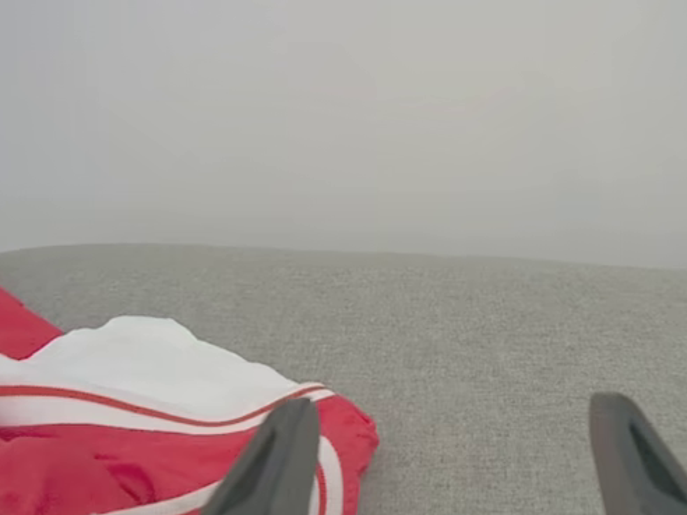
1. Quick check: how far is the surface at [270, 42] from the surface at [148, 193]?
17.0 centimeters
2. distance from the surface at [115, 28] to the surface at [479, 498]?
46.3 centimeters
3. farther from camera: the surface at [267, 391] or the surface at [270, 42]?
the surface at [270, 42]
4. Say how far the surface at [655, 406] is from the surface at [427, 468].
11.0 centimeters
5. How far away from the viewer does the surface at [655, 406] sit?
29.2 centimeters
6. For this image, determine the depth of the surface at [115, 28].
56.6 centimeters
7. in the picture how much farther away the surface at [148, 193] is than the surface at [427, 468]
35.6 centimeters
